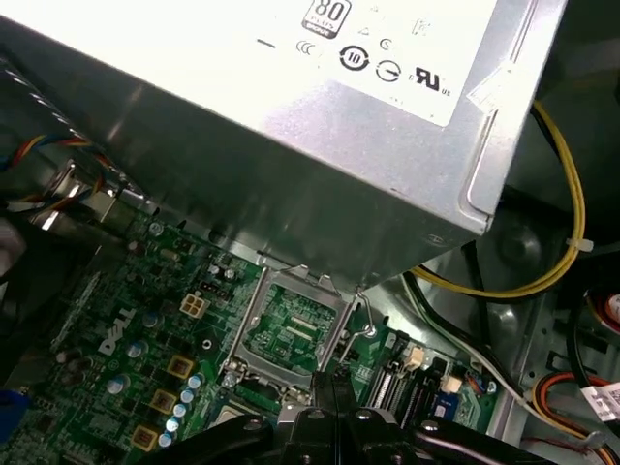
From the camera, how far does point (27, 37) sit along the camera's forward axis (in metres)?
0.09

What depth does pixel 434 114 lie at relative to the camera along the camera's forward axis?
84 millimetres

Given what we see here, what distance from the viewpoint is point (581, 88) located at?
0.488 feet

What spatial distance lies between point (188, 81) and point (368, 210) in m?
0.05

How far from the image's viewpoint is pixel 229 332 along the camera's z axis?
207 mm

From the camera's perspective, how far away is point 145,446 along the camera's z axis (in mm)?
184

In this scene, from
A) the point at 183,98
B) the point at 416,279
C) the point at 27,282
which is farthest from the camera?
the point at 416,279

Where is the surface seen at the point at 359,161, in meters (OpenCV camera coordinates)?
(0.010, -0.016, 0.081)

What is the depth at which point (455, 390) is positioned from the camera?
18.8 centimetres

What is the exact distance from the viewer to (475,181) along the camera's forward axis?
8.1cm

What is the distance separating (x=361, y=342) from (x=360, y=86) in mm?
156

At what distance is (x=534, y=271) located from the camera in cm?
23.8

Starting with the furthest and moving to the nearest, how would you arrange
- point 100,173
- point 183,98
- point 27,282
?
point 100,173, point 27,282, point 183,98

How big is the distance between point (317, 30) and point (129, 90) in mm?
46

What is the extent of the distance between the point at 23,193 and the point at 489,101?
175mm

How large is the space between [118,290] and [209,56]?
16.4cm

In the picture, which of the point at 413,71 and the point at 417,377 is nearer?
the point at 413,71

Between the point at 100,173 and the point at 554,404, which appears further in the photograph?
the point at 554,404

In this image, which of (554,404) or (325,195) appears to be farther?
(554,404)

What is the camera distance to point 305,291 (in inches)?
8.27

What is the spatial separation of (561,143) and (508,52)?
0.293 feet

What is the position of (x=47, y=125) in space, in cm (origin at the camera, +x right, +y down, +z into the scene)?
(-9.8, -4.2, 14.1)

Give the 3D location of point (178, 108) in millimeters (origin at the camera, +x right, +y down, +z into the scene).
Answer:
(-30, -30, 88)
